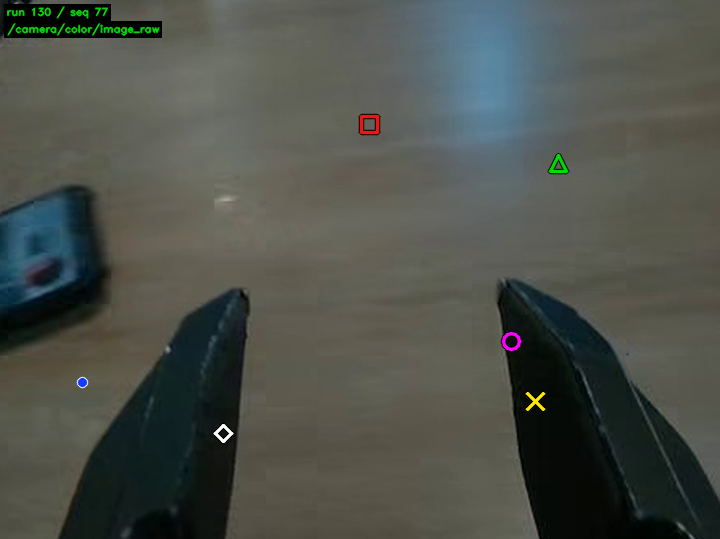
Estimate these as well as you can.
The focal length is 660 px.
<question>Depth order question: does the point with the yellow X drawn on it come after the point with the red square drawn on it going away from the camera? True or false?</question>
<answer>False</answer>
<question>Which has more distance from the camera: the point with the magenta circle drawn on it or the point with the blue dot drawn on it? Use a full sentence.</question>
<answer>For the point with the blue dot drawn on it versus the point with the magenta circle drawn on it, the deeper object is the point with the blue dot drawn on it.</answer>
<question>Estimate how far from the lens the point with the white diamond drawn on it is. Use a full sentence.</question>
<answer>The picture puts the point with the white diamond drawn on it at a depth of 3.3 inches.</answer>
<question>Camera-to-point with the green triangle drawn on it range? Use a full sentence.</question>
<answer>Relative to the camera, the point with the green triangle drawn on it sits at a depth of 11.5 inches.</answer>
